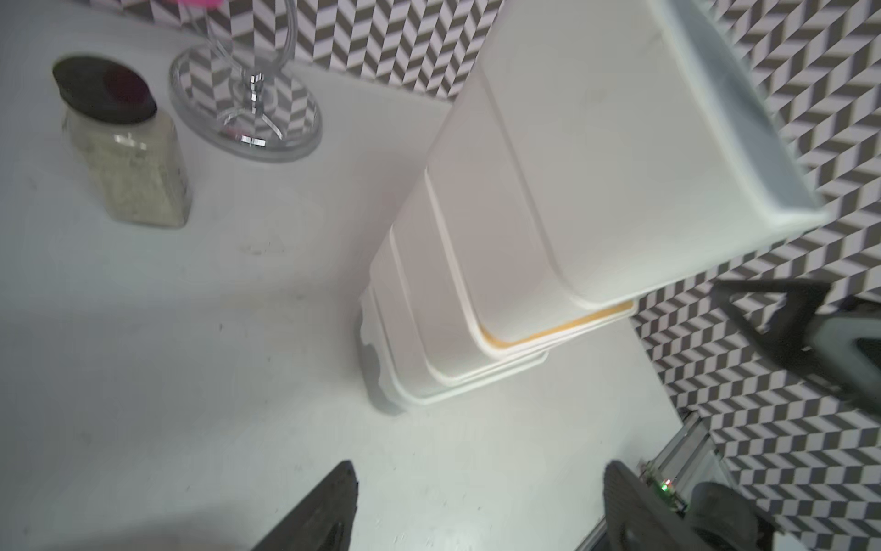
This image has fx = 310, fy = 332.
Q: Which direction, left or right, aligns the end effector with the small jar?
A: Left for the small jar.
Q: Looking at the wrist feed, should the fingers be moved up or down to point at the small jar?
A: Up, in the image.
